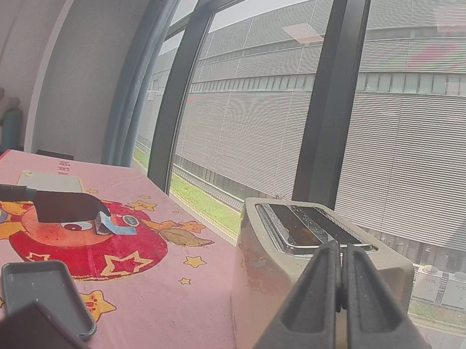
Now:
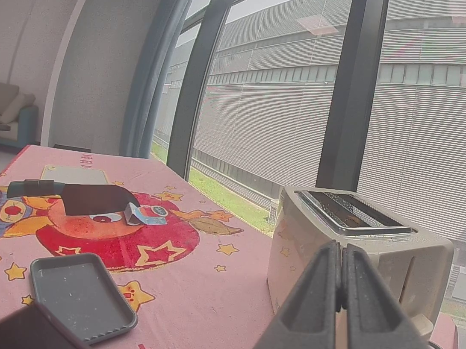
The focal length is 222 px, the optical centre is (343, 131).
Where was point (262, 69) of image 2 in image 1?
[245, 77]
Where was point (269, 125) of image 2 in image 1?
[250, 134]
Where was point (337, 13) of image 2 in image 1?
[324, 22]
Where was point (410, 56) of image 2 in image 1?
[396, 65]
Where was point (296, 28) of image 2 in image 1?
[282, 37]
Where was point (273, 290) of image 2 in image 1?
[235, 304]
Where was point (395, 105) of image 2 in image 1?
[380, 113]
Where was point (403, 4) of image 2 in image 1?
[392, 13]
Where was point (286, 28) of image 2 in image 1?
[270, 36]
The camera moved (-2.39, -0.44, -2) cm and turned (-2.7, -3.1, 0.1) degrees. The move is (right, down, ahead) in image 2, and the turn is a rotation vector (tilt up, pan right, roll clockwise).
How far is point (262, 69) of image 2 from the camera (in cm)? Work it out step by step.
Same point in image 1: (245, 77)
Lens distortion: too large to triangulate
Estimated depth: about 112.5 cm
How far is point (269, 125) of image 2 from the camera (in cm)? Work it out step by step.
Same point in image 1: (250, 134)
Lens distortion: too large to triangulate
Estimated depth: about 102.2 cm
